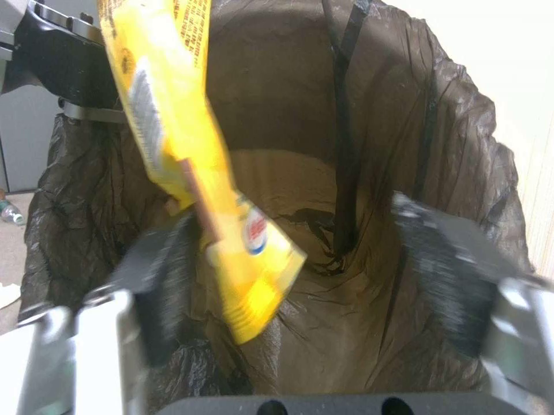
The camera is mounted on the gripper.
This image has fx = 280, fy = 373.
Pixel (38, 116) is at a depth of 58.8 in.
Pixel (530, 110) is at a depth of 19.7 in.
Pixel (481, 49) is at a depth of 21.2 in.
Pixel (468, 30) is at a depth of 21.6 in.
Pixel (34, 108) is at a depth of 58.2 in.
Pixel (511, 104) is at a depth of 20.5 in.
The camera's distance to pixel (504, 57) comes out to 20.1 in.
